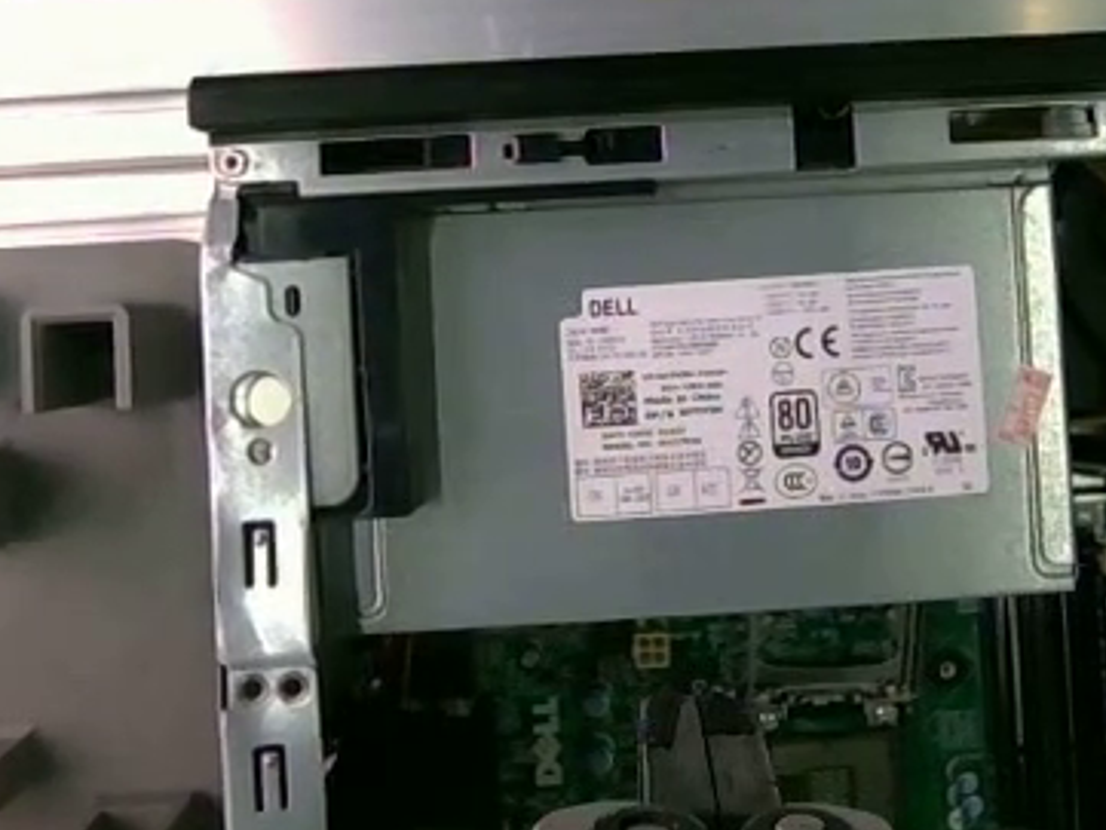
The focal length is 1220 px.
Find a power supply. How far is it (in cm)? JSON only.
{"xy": [709, 402], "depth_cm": 22.4}
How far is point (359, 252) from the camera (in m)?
0.213
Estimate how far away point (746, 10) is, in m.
0.388
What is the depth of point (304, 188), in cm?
21.4
